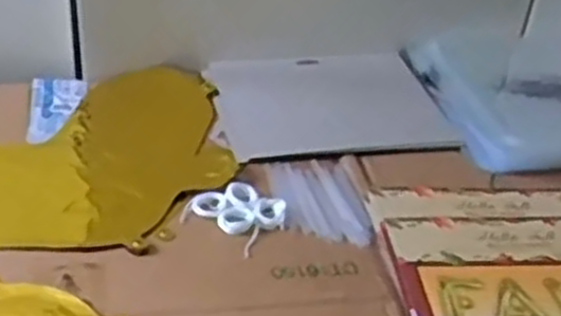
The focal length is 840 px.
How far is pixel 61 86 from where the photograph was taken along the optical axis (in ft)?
2.668

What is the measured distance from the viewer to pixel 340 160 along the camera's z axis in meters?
0.757

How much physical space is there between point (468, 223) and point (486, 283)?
0.073 m

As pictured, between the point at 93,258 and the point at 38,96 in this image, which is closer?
the point at 93,258

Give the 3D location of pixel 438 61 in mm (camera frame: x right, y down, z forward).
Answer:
(166, -100, 918)

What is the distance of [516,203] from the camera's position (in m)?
0.723

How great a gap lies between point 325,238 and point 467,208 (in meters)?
0.132

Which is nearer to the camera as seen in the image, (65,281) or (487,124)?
(65,281)

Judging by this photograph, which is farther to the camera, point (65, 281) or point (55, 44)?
point (55, 44)

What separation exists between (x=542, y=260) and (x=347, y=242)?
0.151 m

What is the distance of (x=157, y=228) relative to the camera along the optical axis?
64.1cm

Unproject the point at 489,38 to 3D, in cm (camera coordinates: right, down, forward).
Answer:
(24.7, -13.9, 103.8)

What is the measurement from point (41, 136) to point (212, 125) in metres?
0.153

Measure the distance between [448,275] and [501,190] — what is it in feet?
0.500

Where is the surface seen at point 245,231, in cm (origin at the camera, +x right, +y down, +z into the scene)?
(-2.8, 5.7, 64.8)

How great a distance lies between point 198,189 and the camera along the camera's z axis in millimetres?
682

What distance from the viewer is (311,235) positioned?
65.8cm

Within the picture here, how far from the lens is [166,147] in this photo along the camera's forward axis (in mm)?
751

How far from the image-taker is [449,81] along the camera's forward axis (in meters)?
0.892

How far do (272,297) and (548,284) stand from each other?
209 millimetres

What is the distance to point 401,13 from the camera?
1.064 meters
